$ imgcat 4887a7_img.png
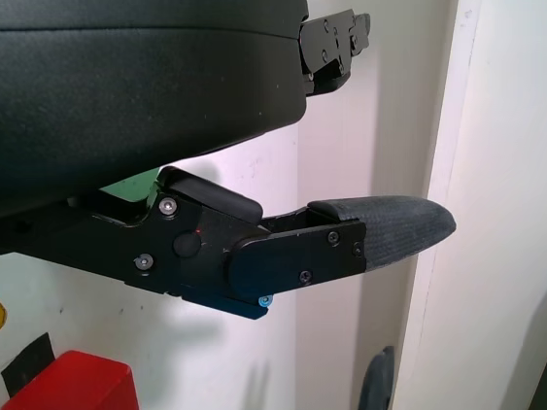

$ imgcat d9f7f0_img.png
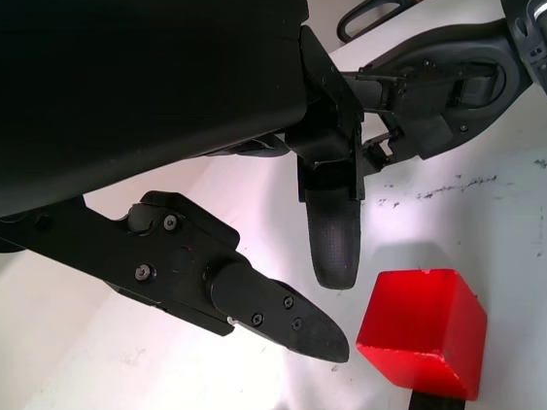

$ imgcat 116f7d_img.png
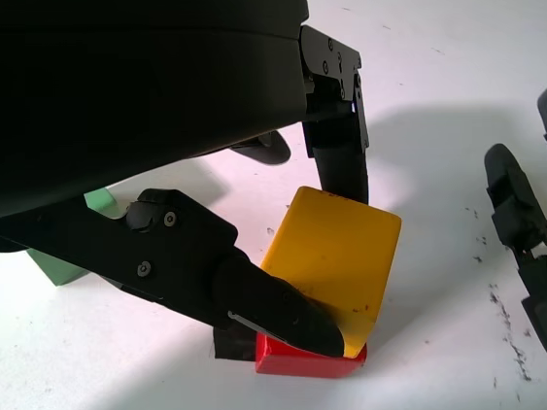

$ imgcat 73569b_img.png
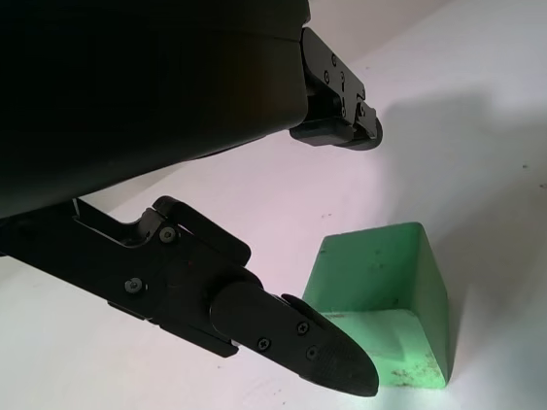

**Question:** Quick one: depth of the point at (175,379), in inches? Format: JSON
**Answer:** {"answer_in": 9.3}

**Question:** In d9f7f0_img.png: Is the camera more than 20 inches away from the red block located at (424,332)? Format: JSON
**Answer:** {"answer": false}

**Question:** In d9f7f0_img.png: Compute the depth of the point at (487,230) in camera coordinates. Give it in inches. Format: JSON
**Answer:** {"answer_in": 9.9}

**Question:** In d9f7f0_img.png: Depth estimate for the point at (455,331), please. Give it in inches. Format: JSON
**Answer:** {"answer_in": 7.1}

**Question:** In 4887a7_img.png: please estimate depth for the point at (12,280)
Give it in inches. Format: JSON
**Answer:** {"answer_in": 7.7}

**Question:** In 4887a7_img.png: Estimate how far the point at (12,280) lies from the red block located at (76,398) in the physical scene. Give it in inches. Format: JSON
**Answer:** {"answer_in": 2.8}

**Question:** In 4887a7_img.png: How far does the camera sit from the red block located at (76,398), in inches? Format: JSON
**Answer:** {"answer_in": 7.8}

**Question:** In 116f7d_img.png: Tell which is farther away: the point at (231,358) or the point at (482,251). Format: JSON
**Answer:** {"answer": "point at (482,251)"}

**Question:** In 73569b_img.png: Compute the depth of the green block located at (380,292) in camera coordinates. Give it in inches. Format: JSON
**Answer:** {"answer_in": 5.6}

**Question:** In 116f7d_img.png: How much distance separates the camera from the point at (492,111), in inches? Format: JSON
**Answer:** {"answer_in": 14.5}

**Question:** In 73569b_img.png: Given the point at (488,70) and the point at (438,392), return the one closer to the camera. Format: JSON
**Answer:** {"answer": "point at (438,392)"}

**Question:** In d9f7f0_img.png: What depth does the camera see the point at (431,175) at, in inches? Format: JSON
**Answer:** {"answer_in": 12.4}

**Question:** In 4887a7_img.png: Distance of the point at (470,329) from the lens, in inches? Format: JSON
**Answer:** {"answer_in": 28.0}

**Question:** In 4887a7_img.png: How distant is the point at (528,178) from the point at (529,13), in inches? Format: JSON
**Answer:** {"answer_in": 9.2}

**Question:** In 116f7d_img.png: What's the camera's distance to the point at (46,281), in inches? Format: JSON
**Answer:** {"answer_in": 8.9}

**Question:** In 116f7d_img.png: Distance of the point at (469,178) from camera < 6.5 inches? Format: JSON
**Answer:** {"answer": false}

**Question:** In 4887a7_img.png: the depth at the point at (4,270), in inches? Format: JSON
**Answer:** {"answer_in": 7.5}

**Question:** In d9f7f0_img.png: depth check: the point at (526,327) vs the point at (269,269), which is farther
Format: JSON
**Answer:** {"answer": "point at (269,269)"}

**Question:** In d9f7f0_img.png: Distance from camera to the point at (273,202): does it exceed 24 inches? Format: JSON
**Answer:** {"answer": false}

